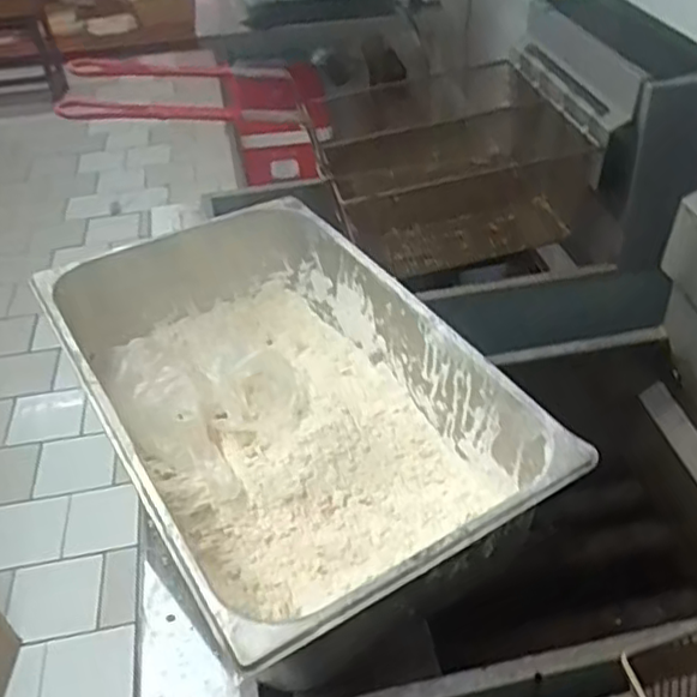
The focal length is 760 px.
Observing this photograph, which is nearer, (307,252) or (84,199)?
(307,252)

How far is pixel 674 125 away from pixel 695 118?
0.02m

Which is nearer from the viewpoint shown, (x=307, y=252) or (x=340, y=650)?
(x=340, y=650)

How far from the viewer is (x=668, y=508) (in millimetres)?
951

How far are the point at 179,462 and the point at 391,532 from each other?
8.53 inches

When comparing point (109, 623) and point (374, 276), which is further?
point (109, 623)

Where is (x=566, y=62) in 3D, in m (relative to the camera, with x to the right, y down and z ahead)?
(0.280, -0.366, 0.968)

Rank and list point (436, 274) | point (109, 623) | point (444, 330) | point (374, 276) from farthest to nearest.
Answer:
point (109, 623) > point (436, 274) > point (374, 276) > point (444, 330)

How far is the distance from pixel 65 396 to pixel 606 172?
1.58m

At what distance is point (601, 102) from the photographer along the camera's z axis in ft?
3.00

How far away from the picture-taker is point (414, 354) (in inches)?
30.07

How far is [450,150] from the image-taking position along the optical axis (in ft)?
3.79

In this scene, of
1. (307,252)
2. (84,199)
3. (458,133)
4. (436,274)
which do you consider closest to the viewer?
(307,252)

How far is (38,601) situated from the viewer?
5.300 ft

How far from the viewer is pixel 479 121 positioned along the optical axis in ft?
3.54

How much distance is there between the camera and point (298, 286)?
92.9 cm

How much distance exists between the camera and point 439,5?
187.3 centimetres

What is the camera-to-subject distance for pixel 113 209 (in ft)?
8.48

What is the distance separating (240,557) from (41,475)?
1345 millimetres

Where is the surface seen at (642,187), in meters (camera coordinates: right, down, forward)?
(0.371, -0.203, 0.943)

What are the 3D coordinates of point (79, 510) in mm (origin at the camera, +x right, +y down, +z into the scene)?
(-627, 380, 1796)

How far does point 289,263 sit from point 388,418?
24.3cm

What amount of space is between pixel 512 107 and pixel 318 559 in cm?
70.2
